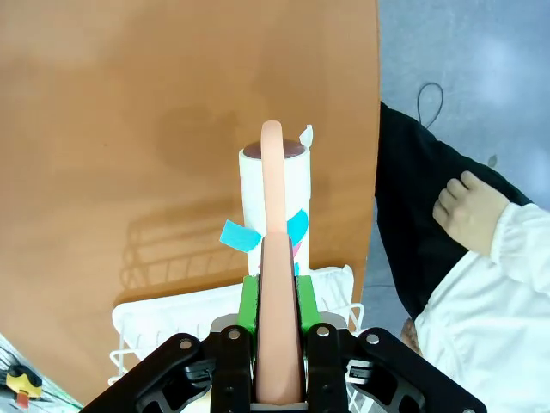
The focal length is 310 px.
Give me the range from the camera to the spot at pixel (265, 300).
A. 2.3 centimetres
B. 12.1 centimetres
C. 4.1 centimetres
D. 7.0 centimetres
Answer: B
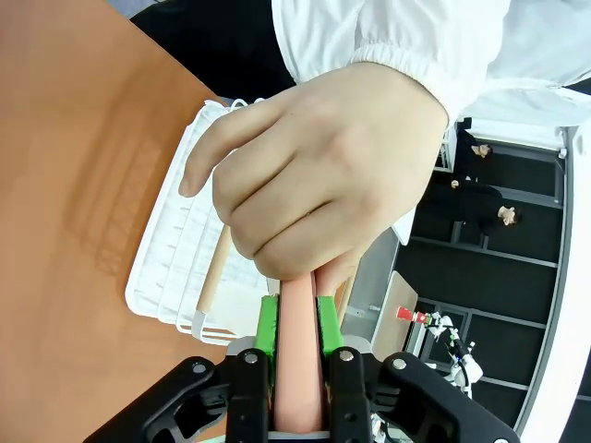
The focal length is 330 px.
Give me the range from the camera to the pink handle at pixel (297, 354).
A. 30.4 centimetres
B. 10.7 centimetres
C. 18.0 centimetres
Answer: B
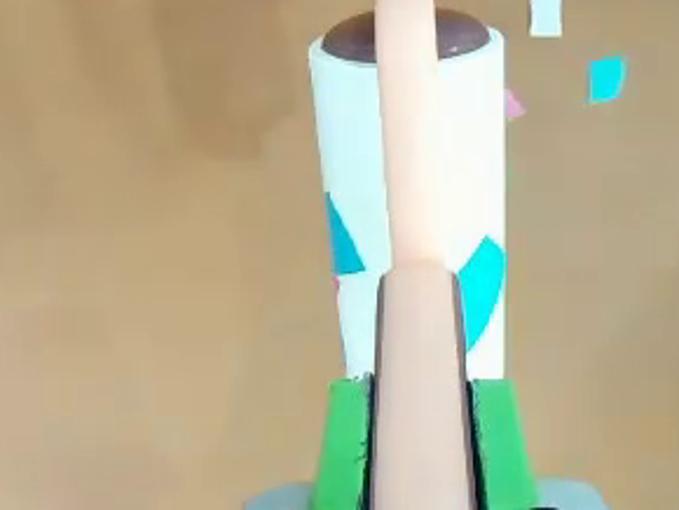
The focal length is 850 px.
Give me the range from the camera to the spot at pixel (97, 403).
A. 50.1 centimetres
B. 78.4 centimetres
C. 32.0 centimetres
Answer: C
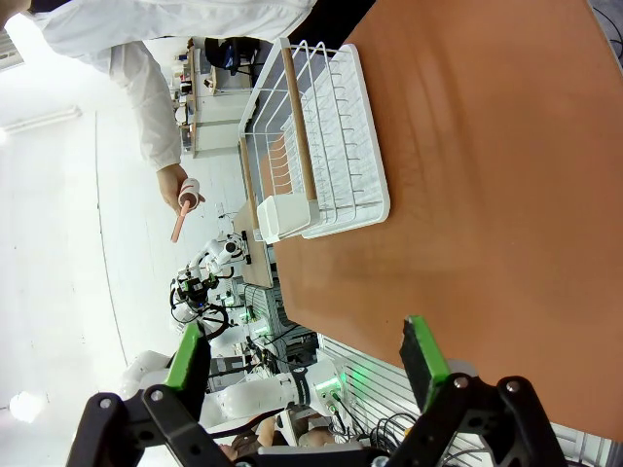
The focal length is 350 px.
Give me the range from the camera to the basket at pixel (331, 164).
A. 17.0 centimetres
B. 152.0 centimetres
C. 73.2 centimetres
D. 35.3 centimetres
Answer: C
